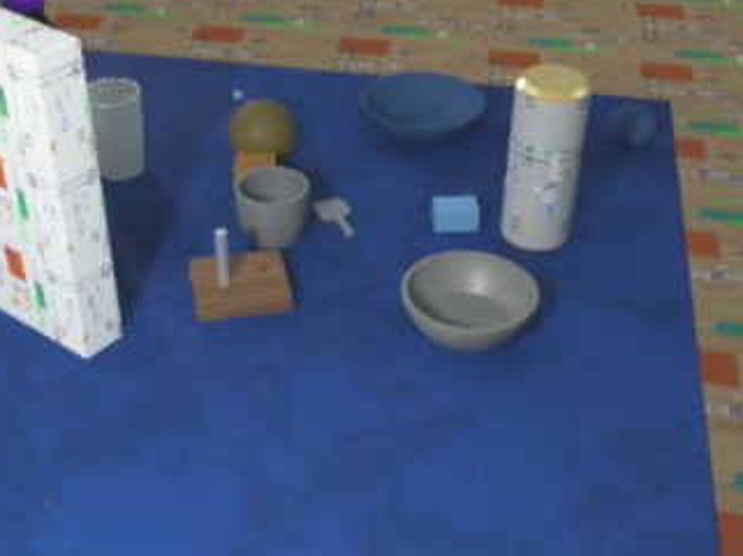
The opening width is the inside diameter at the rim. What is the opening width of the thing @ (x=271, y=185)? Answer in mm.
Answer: approx. 50 mm
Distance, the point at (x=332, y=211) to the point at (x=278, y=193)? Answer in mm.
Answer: approx. 45 mm
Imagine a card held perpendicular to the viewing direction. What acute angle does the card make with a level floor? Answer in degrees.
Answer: approx. 54 deg
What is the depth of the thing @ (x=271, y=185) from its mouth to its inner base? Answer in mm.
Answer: approx. 40 mm
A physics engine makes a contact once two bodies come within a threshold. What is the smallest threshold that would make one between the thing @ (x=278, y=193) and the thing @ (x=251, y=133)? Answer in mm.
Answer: approx. 51 mm
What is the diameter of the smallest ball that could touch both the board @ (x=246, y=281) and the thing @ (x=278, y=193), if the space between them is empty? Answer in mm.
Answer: approx. 18 mm
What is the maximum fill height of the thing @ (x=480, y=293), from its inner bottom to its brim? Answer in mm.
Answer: approx. 26 mm
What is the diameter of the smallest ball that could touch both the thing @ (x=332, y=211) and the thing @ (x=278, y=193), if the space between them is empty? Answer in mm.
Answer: approx. 17 mm
